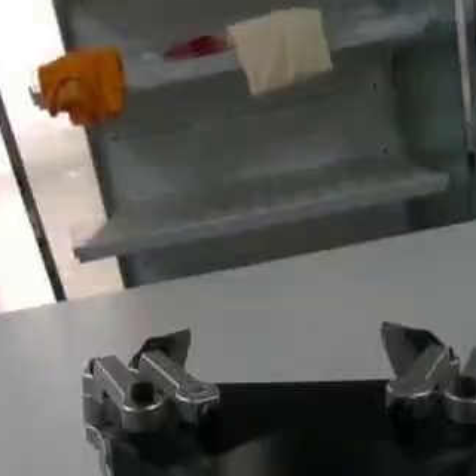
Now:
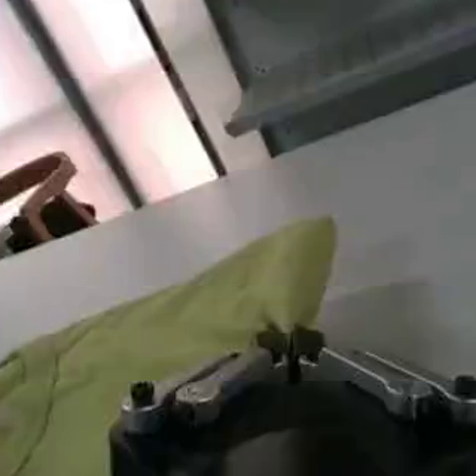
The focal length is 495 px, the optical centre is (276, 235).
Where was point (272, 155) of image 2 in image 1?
[128, 286]
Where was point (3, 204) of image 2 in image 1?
out of view
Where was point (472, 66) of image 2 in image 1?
[314, 234]
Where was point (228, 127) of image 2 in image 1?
[79, 250]
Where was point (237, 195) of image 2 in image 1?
[29, 330]
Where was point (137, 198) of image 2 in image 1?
out of view
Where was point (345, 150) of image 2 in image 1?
[138, 305]
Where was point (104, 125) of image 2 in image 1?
out of view
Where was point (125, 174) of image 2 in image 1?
out of view
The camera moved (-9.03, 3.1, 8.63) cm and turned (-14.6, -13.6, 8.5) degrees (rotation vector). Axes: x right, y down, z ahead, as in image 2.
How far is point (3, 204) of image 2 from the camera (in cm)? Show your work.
In image 1: out of view, so can't triangulate
Estimated depth ≈ 199.0 cm
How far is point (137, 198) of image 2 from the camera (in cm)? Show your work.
In image 1: out of view, so can't triangulate
Estimated depth ≈ 199.9 cm
